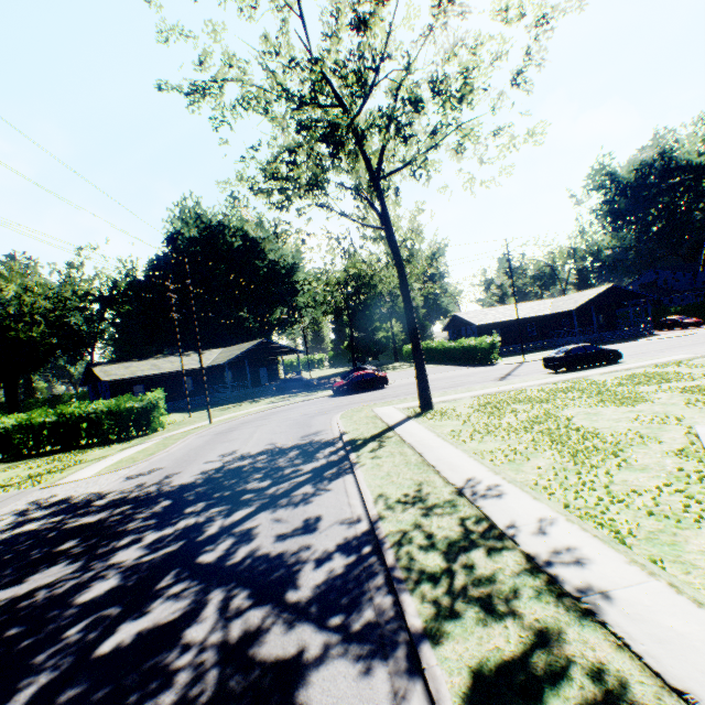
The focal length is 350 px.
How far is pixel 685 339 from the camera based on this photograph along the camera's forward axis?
103ft

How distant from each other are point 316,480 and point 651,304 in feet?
242

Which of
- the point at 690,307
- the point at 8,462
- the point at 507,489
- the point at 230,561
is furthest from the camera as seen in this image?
the point at 690,307

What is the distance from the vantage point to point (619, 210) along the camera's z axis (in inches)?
3076

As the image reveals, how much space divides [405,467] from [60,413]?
2579cm

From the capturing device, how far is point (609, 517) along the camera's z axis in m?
6.22

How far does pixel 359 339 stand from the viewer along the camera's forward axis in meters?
67.1

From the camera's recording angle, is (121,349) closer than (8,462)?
No

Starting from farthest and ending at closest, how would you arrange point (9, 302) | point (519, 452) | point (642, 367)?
1. point (9, 302)
2. point (642, 367)
3. point (519, 452)

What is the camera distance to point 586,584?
4.66 metres

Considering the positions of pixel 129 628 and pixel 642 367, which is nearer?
pixel 129 628

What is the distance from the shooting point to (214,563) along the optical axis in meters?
6.75

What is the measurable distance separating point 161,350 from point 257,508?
54615mm

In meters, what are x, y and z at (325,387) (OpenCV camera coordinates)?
(-3.07, 3.94, 40.06)

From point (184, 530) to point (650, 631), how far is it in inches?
340

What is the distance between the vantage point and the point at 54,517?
35.0ft

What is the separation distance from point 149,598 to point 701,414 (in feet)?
50.2

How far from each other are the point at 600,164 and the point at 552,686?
4021 inches

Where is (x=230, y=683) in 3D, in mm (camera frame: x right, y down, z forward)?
(-1424, 3874, 4125)

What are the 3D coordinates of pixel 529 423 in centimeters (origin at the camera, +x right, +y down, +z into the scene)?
(645, 259, 1285)

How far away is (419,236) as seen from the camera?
61.6 feet

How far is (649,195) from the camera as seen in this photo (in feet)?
234
